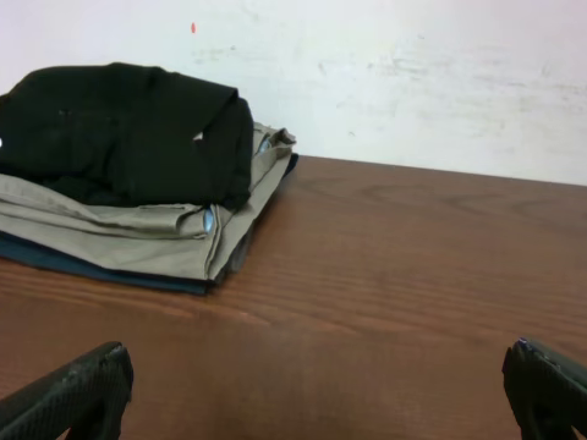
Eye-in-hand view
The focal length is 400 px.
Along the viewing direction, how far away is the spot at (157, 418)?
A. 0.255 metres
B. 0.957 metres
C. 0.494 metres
A. 0.255 metres

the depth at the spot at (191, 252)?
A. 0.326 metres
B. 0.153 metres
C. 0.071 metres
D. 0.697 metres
A. 0.326 metres

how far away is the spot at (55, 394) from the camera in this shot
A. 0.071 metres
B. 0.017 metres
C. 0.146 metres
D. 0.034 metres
A. 0.071 metres

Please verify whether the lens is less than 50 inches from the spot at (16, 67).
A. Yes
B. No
A. Yes

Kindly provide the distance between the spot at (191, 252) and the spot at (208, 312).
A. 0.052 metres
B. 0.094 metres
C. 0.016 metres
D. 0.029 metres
A. 0.052 metres

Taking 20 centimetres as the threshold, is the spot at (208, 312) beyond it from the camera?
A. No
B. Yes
B. Yes

